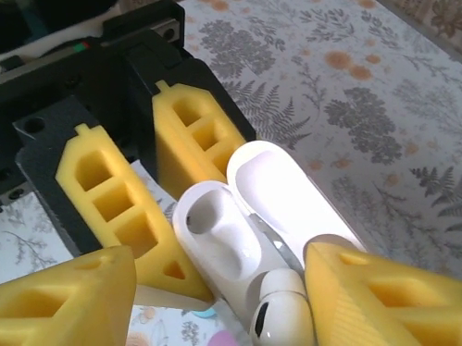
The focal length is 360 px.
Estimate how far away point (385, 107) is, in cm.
51.4
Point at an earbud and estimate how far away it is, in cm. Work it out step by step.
Location: (282, 318)
Edge pixels: (257, 307), (308, 307)
Size in the image = 308 - 257 = 51 px
Actual size ~ 1.2 cm
Distance from the camera = focal length * actual size / size in the image = 360 * 1.2 / 51 = 8.5 cm
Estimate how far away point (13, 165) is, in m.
0.127
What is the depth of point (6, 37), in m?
0.097
